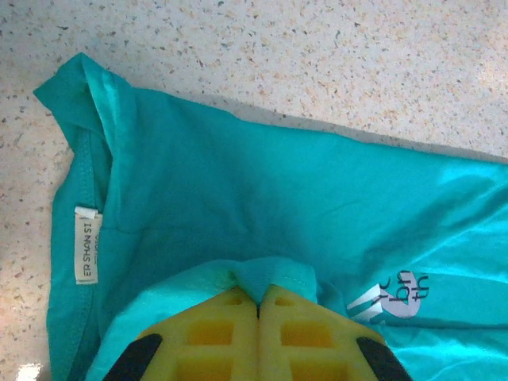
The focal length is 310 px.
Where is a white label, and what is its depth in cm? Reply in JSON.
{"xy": [89, 220], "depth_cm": 17.0}
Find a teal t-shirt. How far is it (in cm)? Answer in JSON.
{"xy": [214, 202], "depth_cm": 19.2}
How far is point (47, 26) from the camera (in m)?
0.164
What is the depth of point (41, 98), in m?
0.156
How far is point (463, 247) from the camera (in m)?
0.267
